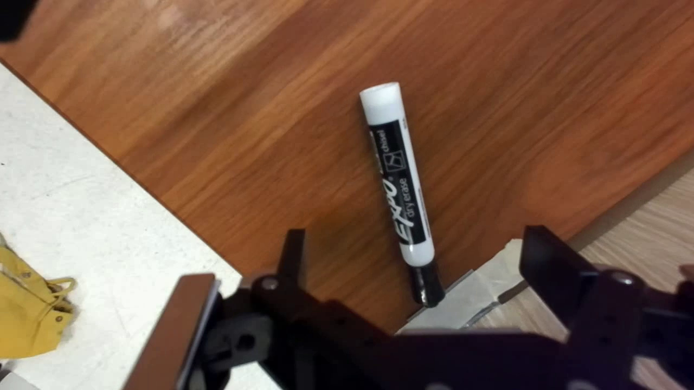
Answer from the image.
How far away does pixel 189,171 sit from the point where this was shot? Close to 7.8 inches.
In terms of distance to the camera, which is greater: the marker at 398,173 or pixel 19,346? I think pixel 19,346.
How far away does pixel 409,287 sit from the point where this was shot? 8.9 inches.
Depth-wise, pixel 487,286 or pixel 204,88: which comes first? It looks like pixel 204,88 is nearer.
